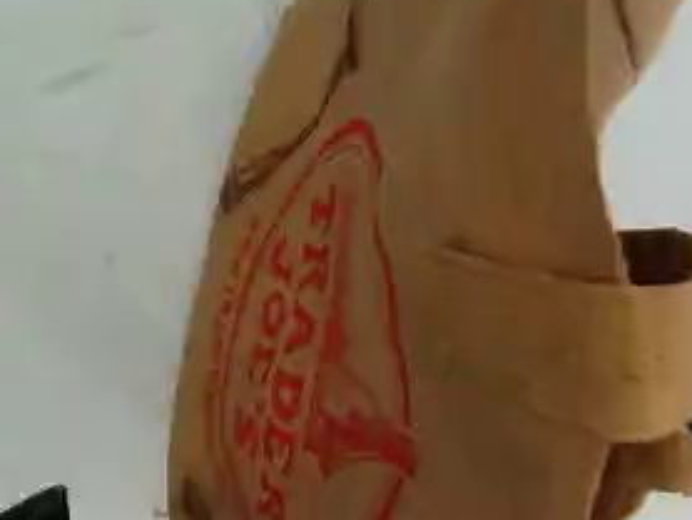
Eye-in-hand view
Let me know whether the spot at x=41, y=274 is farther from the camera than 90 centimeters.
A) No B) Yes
A
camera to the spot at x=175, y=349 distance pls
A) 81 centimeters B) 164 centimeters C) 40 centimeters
C
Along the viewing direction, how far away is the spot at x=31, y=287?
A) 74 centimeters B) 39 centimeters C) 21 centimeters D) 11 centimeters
B
